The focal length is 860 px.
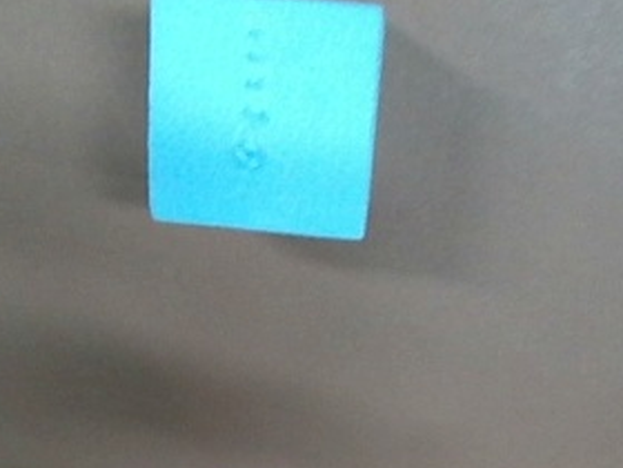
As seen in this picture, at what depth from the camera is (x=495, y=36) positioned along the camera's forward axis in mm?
278

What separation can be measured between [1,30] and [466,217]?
0.161m

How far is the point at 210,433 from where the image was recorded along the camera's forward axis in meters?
0.308

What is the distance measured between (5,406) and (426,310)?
0.510 feet

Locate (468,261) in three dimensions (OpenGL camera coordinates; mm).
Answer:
(53, -10, -290)

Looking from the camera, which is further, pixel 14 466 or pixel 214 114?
pixel 14 466

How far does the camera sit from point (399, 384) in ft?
0.982

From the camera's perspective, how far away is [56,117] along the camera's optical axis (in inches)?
11.53

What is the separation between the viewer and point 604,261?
28.6 centimetres

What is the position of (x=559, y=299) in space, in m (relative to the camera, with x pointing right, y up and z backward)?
(0.085, -0.022, -0.290)

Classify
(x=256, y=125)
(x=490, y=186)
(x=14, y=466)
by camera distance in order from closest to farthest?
1. (x=256, y=125)
2. (x=490, y=186)
3. (x=14, y=466)

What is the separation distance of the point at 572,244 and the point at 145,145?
0.145m

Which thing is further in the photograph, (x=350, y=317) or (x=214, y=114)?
(x=350, y=317)

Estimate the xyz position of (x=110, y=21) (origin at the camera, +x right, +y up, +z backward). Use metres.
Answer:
(-0.063, 0.066, -0.287)

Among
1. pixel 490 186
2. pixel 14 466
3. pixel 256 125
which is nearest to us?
pixel 256 125

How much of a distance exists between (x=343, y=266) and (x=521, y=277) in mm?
60

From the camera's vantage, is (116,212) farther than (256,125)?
Yes

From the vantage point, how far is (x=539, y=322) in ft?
0.956

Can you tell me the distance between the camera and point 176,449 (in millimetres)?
310

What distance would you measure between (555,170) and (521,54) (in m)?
0.038

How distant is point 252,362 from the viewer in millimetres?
302

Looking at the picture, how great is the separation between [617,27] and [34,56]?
0.606 ft

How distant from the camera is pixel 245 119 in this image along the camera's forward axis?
228 mm
